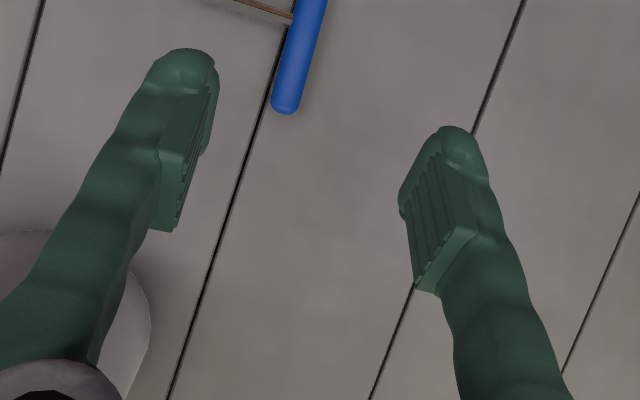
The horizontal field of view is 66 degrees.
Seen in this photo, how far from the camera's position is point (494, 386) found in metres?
0.084

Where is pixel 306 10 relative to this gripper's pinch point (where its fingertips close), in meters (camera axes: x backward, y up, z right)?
(-0.183, 0.106, -0.008)

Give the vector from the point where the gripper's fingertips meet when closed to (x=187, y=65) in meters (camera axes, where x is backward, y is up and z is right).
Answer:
(0.021, 0.015, -0.029)

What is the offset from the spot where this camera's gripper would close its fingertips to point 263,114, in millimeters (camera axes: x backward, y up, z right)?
(-209, 43, -38)

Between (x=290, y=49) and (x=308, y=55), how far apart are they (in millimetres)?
12

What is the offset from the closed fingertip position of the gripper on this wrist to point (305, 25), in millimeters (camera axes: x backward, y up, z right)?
(-184, 96, -8)

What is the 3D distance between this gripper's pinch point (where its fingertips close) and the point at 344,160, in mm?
223

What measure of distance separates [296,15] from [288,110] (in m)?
0.061

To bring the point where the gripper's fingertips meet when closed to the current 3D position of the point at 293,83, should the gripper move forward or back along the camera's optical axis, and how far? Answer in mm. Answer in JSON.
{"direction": "forward", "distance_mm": 190}

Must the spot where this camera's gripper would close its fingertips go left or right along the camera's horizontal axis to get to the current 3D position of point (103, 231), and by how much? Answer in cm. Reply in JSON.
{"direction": "left", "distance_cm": 3.3}

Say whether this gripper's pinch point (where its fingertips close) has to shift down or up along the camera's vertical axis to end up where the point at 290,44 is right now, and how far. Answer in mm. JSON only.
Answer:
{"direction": "up", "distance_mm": 85}

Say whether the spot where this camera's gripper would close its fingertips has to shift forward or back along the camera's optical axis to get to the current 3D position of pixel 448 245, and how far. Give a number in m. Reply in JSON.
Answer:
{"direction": "back", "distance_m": 0.027}

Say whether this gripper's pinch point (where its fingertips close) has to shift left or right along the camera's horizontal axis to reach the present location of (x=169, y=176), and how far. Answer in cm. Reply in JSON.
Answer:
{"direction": "left", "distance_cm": 2.9}

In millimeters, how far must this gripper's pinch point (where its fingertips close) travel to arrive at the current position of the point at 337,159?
222

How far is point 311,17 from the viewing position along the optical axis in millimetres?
319

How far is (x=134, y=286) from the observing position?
33.9cm

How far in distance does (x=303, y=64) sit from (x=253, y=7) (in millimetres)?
48

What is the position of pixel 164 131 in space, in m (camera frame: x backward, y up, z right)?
(-0.099, 0.014, -0.031)

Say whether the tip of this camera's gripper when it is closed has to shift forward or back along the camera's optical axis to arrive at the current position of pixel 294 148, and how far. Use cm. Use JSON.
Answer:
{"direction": "forward", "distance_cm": 21.5}

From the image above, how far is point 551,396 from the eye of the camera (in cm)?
7.9
